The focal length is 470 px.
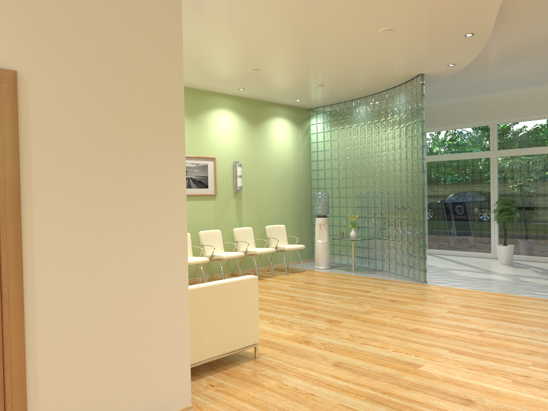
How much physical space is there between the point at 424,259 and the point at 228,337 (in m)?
4.59

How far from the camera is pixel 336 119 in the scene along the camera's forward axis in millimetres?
9862

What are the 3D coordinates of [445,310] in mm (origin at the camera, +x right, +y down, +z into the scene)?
(2124, 1296, 5878)

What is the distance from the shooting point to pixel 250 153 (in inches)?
361

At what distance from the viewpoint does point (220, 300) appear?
3940mm

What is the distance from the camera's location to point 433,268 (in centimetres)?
915

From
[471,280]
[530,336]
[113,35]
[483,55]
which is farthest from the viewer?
[471,280]

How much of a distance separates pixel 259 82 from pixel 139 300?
5.66 metres

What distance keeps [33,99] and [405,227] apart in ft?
22.3

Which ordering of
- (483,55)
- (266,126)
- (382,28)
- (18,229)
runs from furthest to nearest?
(266,126), (483,55), (382,28), (18,229)

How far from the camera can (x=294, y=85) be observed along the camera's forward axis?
8.16m

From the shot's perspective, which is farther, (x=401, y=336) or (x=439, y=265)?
(x=439, y=265)

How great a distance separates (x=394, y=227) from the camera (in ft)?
28.1

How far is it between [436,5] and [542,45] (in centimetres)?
284

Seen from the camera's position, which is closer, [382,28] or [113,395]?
[113,395]

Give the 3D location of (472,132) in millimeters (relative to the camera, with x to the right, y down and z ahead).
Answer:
(4425, -1630, 10592)

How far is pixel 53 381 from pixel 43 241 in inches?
30.1

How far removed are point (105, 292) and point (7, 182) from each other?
82 cm

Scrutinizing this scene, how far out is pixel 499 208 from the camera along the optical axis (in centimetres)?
943

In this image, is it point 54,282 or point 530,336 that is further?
point 530,336

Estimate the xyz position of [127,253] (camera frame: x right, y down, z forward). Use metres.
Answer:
(-0.89, 0.29, 2.88)

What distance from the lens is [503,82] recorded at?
349 inches

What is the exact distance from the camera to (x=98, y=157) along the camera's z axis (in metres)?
2.75
